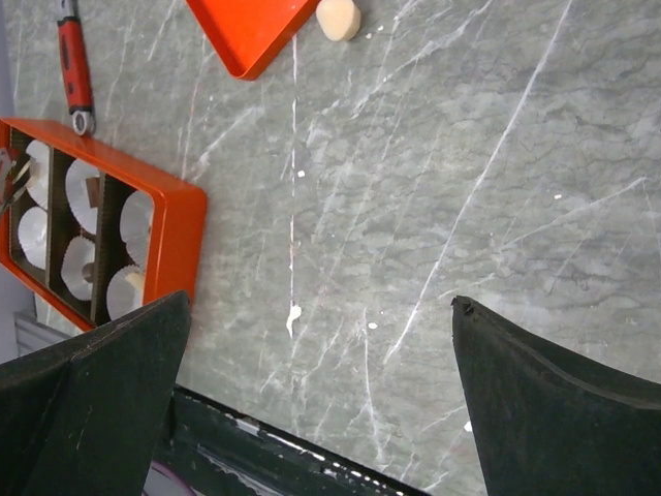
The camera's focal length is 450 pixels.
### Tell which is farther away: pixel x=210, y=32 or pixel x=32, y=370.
Pixel x=210, y=32

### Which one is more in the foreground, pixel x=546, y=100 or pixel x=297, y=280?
Pixel x=546, y=100

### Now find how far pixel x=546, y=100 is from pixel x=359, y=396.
273 millimeters

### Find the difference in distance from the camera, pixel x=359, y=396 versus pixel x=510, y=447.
295 millimeters

